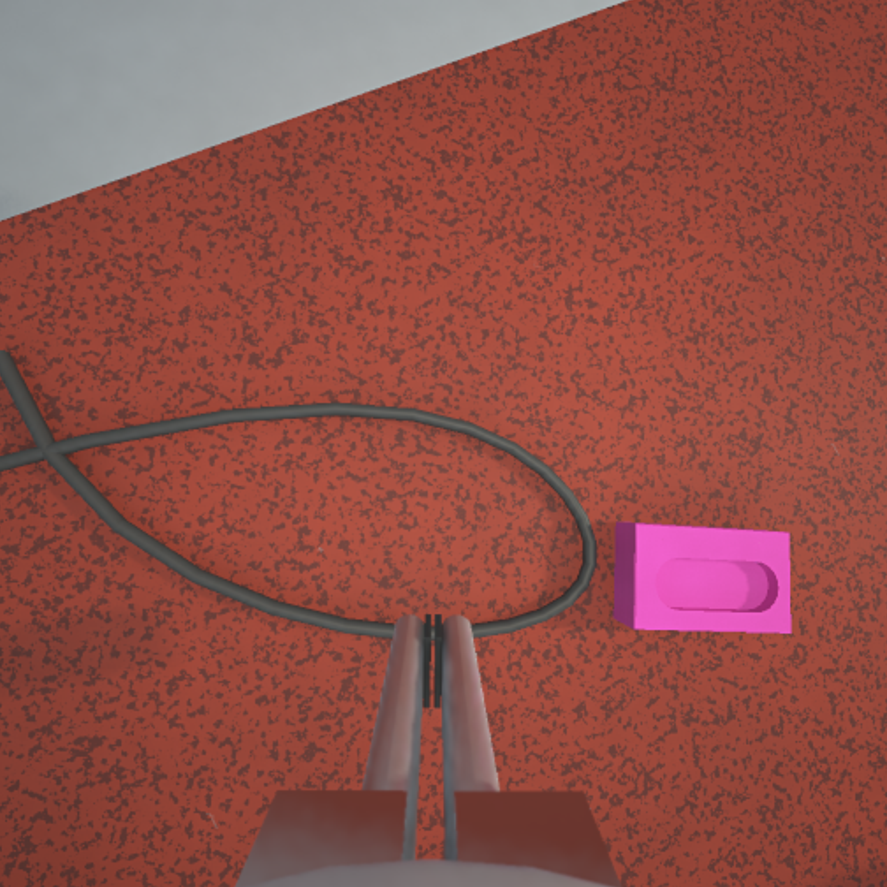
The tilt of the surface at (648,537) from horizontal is 0°.
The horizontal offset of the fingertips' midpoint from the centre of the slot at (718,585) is 12 centimetres.
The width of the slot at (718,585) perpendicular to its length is 2 centimetres.
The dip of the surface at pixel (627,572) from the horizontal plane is 88°.
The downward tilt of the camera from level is 79°.
